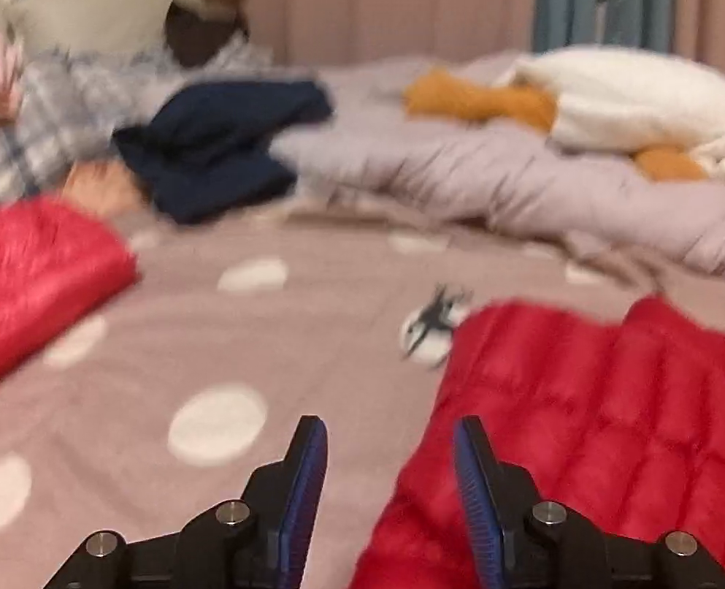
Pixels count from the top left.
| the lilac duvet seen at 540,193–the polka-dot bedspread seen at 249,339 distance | 328 millimeters |
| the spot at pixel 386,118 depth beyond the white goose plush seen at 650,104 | 238 millimeters |
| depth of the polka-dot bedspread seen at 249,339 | 355 millimeters |
